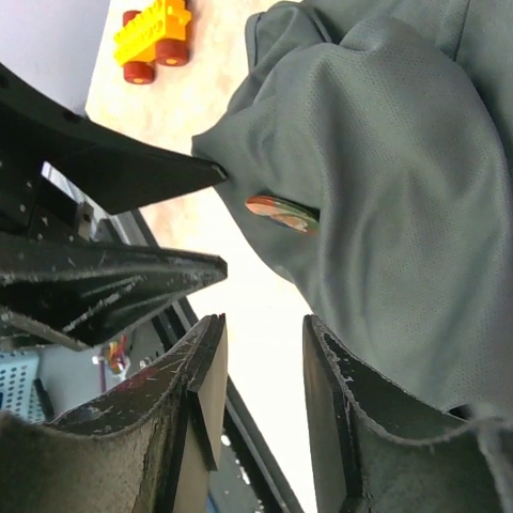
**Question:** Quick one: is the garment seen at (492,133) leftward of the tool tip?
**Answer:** No

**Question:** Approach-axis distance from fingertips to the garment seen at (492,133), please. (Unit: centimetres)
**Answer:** 6.1 centimetres

